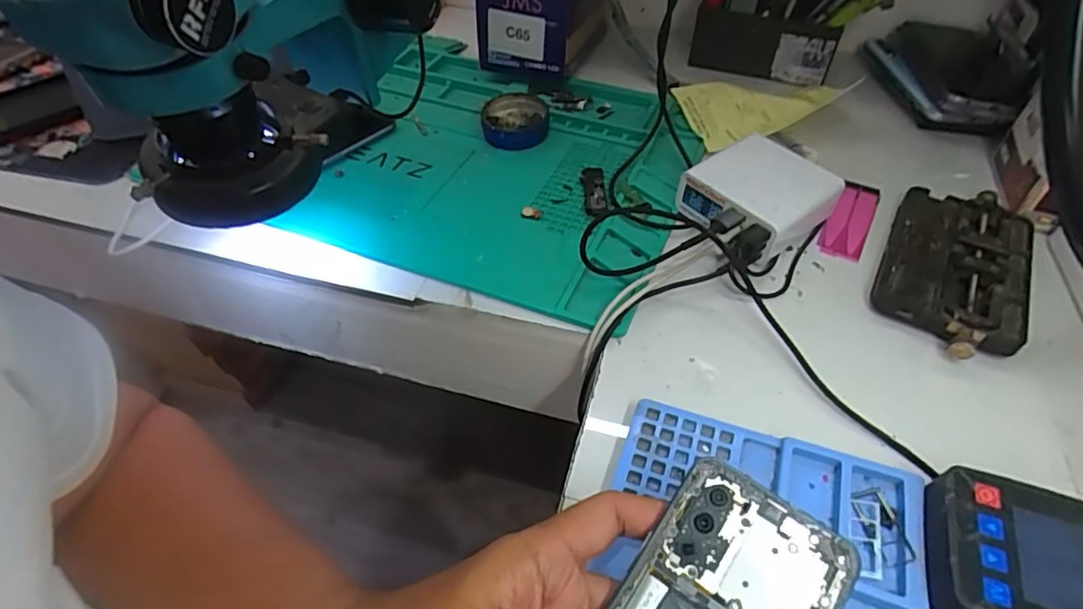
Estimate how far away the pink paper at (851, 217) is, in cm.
47.2
